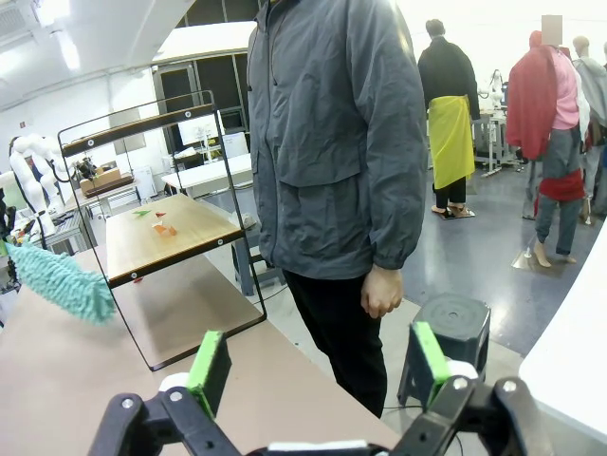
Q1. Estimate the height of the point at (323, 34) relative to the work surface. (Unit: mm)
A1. 440 mm.

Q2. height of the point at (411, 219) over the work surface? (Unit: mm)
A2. 119 mm.

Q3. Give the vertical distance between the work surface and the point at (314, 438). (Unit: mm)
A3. 0 mm.

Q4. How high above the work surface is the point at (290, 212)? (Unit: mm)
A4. 109 mm.

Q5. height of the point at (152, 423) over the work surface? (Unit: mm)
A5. 248 mm.

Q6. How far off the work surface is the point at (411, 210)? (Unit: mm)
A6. 135 mm.

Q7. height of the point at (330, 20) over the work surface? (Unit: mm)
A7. 464 mm.

